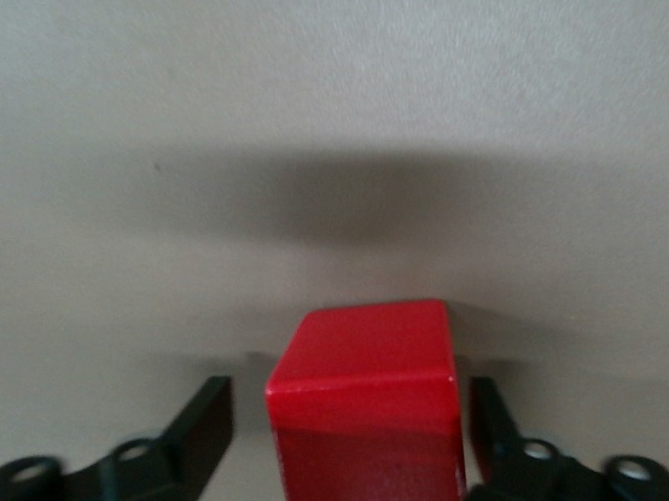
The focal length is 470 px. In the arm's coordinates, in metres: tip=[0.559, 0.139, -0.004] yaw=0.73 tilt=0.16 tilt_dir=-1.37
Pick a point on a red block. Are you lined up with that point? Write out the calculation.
Red block: at (365, 405)
Going straight down, the gripper lands at: (351, 393)
Gap right in the picture ≈ 0.009 m
Gap up in the picture ≈ 0.025 m (measured in the arm's xy plane; from this camera angle, the point appears below the landing spot)
Picture right, in the arm's axes = (cos(yaw), sin(yaw)) = (cos(0.73), sin(0.73)) = (0.745, 0.667)
Picture up, in the arm's axes = (-sin(yaw), cos(yaw)) = (-0.667, 0.745)
Move = gap right × picture right + gap up × picture up = 0.009 × (0.745, 0.667) + 0.025 × (-0.667, 0.745) = (-0.010, 0.025) m
Target = tip + move = (0.559, 0.139) + (-0.010, 0.025) = (0.549, 0.164) m
Length of the move = √((-0.010)² + 0.025²) = 0.027 m
Lined up (within 0.02 m)? 0.027 ≥ 0.02, so no
